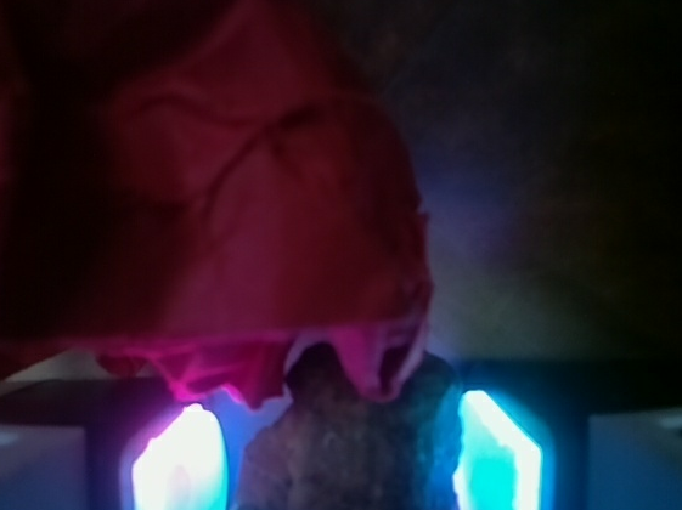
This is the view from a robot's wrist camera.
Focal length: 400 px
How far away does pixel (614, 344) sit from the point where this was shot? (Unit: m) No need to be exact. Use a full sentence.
The camera is separated from pixel (614, 344) by 0.08 m.
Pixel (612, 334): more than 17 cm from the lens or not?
no
